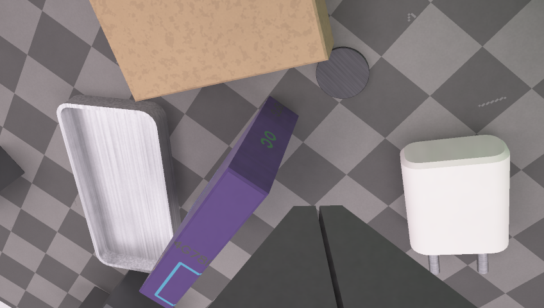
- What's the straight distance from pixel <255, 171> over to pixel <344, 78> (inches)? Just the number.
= 2.2
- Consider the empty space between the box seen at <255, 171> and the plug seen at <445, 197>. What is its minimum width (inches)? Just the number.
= 1.6
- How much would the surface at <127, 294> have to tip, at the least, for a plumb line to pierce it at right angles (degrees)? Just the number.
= 90
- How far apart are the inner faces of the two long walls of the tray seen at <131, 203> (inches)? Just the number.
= 1.7
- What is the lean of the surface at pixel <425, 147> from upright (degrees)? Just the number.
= 0
